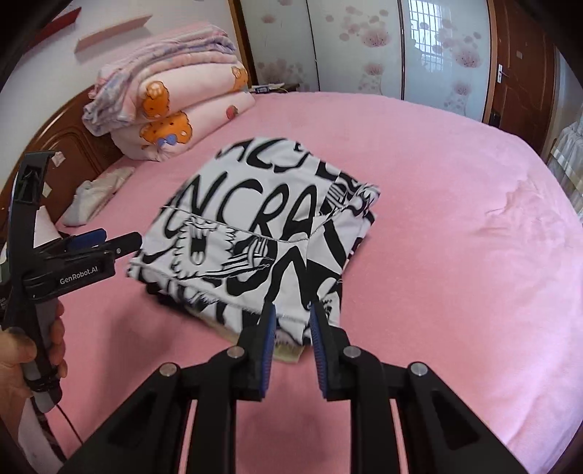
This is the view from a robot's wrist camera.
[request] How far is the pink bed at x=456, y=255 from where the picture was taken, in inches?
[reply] 11.2 in
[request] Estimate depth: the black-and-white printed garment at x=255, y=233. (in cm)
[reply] 25.9 cm
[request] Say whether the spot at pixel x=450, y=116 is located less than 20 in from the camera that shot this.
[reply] no
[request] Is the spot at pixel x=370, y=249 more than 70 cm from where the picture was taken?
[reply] no
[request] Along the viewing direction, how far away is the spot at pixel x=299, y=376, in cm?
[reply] 22.2 cm
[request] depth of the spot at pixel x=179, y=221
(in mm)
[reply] 275 mm
